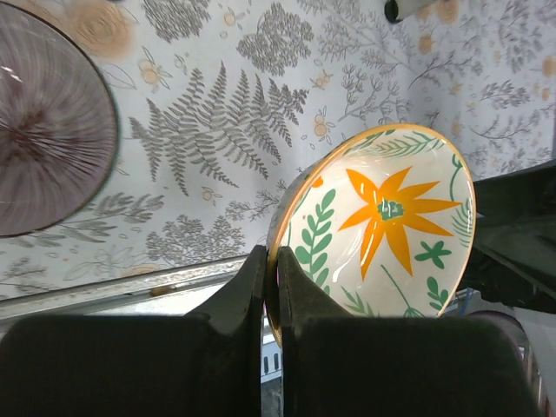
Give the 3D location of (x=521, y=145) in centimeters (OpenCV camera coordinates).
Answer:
(34.6, -9.7, 47.7)

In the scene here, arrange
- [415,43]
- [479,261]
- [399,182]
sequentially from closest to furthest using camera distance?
[399,182], [479,261], [415,43]

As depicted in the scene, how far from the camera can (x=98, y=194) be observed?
24.7cm

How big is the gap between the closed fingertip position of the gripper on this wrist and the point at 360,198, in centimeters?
6.9

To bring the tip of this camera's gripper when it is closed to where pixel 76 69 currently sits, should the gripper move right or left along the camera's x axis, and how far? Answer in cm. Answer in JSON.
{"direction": "left", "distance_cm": 10.7}

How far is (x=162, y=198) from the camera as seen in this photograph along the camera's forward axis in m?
0.27

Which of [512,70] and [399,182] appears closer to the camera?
[399,182]

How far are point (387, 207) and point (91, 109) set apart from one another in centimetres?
18.0

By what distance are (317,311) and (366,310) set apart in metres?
0.12

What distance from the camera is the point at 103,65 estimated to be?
0.780 ft

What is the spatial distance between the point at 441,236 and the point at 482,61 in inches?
13.72

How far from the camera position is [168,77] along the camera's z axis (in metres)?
0.26

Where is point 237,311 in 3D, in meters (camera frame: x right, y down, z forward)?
(-0.010, 0.023, 0.081)

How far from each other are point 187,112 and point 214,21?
0.08m

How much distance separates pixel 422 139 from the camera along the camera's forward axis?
0.515 ft

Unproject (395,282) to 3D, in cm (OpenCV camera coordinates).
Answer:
(6.7, 4.0, 19.4)

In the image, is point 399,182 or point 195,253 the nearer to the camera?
point 399,182

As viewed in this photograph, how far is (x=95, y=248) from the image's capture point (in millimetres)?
250

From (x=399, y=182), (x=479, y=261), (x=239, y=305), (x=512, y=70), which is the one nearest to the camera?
(x=239, y=305)

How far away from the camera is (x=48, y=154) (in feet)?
0.68

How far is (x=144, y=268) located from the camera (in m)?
0.27

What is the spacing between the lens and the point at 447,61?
389 millimetres

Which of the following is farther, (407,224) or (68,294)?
(68,294)

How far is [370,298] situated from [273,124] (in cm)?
17.8

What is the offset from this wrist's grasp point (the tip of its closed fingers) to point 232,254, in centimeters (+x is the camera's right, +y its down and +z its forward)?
(-3.8, 1.7, 15.1)

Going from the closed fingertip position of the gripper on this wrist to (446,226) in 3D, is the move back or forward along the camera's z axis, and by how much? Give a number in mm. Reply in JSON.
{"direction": "forward", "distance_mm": 34}
